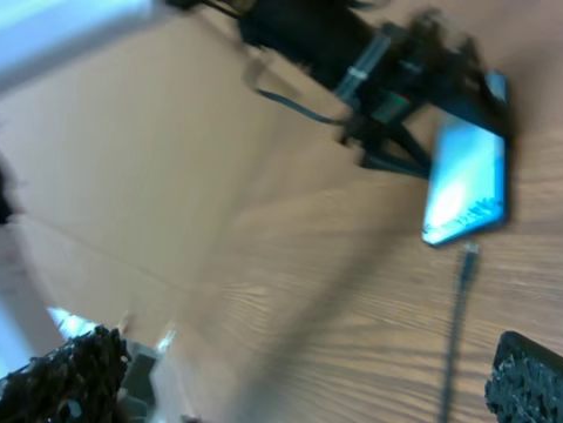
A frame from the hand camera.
Depth to the spot at pixel (258, 155), please. (in mm)
1094 mm.
Depth to the spot at pixel (511, 170), please. (in mm)
274 mm.
Depth to the spot at pixel (231, 212), please. (in mm)
1041 mm.
